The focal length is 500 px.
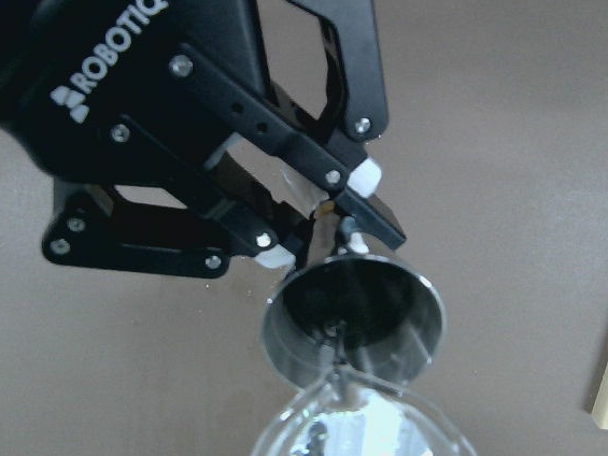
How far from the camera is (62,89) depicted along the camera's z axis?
137mm

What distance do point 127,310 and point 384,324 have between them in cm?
30.5

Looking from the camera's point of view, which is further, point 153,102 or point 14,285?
point 14,285

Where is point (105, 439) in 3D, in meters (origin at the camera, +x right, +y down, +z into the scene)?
(-0.181, 0.194, 0.459)

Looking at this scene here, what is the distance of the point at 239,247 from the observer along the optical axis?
18.0cm

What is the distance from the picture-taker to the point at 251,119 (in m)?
0.151

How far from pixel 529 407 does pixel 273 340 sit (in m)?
0.349

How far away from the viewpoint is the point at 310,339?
0.161 metres

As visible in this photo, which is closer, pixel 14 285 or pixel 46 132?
pixel 46 132

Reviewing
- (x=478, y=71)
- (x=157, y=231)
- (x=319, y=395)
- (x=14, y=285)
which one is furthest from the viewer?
(x=14, y=285)

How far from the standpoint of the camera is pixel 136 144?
14.8cm

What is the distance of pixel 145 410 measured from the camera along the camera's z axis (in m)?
0.444

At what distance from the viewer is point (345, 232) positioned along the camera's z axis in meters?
0.159

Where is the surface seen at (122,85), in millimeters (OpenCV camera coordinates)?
(-51, -40, 139)

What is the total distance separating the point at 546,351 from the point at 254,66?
0.352m

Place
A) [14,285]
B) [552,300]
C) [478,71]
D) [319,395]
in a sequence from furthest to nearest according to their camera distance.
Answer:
[14,285] → [552,300] → [478,71] → [319,395]

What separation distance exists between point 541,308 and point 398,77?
206 mm

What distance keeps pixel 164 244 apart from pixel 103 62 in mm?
66

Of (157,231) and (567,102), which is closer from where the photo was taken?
(157,231)

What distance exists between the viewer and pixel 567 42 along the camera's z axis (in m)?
0.312

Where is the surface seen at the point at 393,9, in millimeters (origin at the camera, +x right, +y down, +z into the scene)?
(57, -139, 314)

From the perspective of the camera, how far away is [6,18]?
115 millimetres
